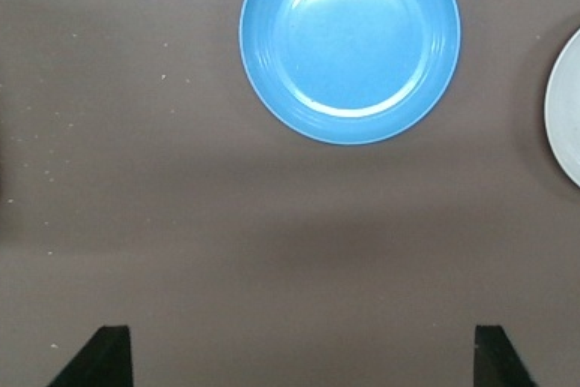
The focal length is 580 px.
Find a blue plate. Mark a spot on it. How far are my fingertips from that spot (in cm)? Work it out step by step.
Where the fingertips would meet: pixel (306, 337), depth ≈ 16.4 cm
Blue plate: pixel (348, 14), depth ≈ 53.8 cm
Ahead = object depth - fingertip depth = 53.8 - 16.4 = 37.4 cm
Right of the fingertips ≈ 1.6 cm
Down from the fingertips ≈ -15.8 cm
Total distance = sqrt(ahead^2 + right^2 + down^2) = sqrt(37.4^2 + 1.6^2 + (-15.8)^2) = 40.6 cm
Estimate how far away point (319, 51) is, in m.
0.543
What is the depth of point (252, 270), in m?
0.584
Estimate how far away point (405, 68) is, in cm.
54.5
